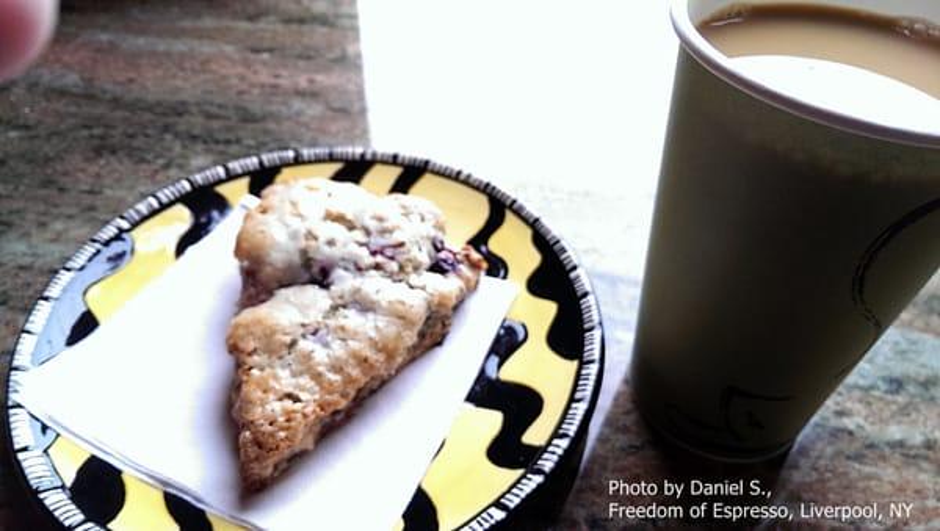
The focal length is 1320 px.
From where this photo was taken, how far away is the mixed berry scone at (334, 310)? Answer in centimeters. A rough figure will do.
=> 38
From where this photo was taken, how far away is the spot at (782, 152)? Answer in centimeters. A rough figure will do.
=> 31
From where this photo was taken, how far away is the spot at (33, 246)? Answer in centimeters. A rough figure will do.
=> 45
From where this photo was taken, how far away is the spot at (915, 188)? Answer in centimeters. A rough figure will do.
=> 31
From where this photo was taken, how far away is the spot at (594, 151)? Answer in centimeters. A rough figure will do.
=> 51
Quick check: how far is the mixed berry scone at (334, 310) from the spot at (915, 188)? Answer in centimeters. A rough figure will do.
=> 16
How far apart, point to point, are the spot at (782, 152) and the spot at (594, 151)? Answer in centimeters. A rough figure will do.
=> 19
